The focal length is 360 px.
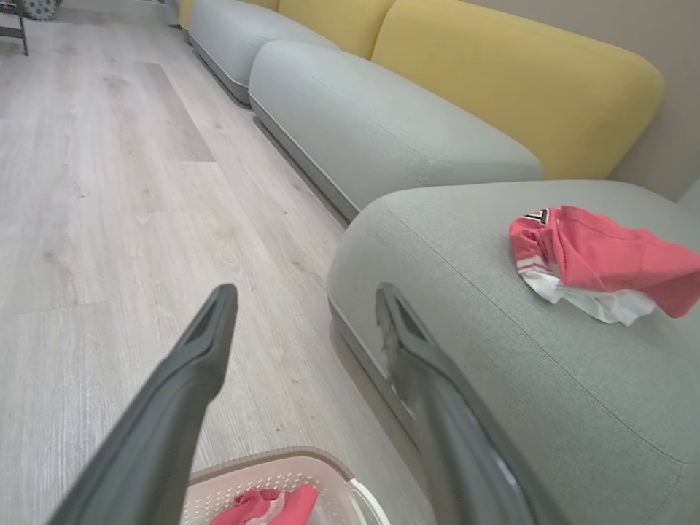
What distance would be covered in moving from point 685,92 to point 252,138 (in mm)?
1460

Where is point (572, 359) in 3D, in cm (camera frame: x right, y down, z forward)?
(24.1, 10.6, 41.0)

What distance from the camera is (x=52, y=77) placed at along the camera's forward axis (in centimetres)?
136.2

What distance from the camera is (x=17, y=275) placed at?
0.629 metres

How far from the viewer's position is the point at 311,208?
114.3 centimetres

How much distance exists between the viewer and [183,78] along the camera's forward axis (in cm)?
178.6

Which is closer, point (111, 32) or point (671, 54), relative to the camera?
point (671, 54)

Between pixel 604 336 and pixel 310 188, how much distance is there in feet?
3.227

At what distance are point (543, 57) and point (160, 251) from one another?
128.2 cm

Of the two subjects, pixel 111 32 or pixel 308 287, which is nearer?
pixel 308 287

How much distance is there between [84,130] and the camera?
111.1cm

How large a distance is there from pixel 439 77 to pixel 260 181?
0.877 meters

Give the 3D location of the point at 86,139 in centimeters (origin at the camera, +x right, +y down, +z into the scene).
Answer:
(-87.4, -40.8, 107.2)

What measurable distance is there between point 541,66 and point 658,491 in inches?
47.30

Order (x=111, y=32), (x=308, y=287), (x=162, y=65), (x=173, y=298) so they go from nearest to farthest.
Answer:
(x=173, y=298), (x=308, y=287), (x=162, y=65), (x=111, y=32)

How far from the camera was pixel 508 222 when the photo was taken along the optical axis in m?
0.590

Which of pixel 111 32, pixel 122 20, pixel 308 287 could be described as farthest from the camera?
pixel 122 20

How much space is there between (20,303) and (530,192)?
1.026 meters

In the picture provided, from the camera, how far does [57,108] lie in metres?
1.171

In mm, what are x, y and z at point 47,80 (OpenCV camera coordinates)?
(-1282, -775, 1328)

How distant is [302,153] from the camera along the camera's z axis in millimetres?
1230

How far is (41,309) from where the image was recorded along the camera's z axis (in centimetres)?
59.6

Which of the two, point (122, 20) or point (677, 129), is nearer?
point (677, 129)
